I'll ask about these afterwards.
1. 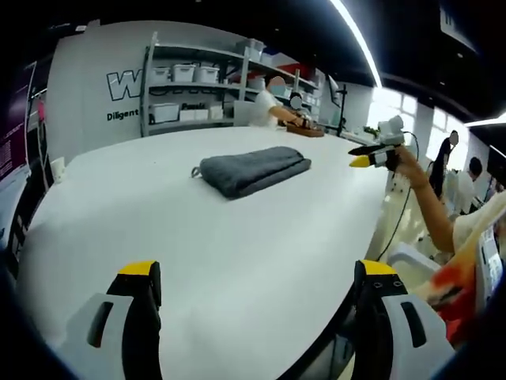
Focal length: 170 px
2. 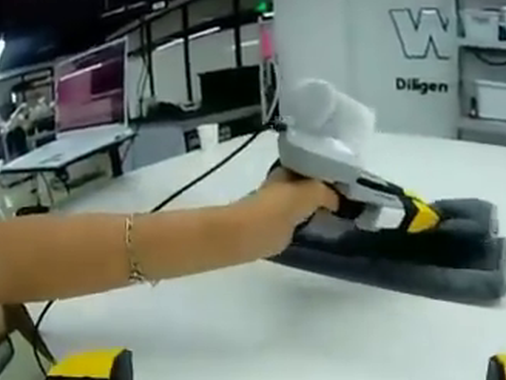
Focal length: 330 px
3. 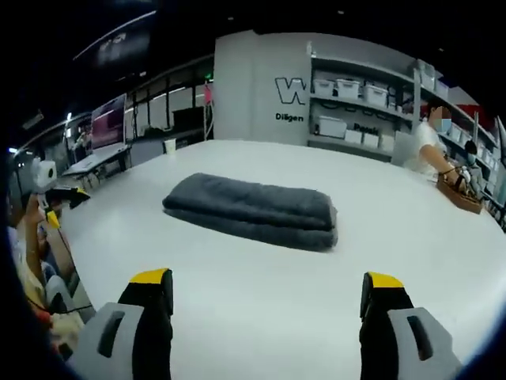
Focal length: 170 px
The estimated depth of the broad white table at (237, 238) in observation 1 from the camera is ten inches.
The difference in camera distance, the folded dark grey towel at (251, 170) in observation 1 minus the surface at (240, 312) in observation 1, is ten inches.
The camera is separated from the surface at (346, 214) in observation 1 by thirteen inches.
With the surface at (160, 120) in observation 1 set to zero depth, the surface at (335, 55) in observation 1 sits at forty-one inches.
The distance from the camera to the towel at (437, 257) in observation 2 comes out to twelve inches.
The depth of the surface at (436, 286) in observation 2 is eleven inches.
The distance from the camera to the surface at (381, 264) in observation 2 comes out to twelve inches.
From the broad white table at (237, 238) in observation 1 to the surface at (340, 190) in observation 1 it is fourteen inches.
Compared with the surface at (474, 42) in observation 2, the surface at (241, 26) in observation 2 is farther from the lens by eighty-six inches.
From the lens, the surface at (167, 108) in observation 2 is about one hundred twenty inches away.
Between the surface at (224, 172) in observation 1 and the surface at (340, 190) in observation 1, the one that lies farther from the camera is the surface at (340, 190) in observation 1.
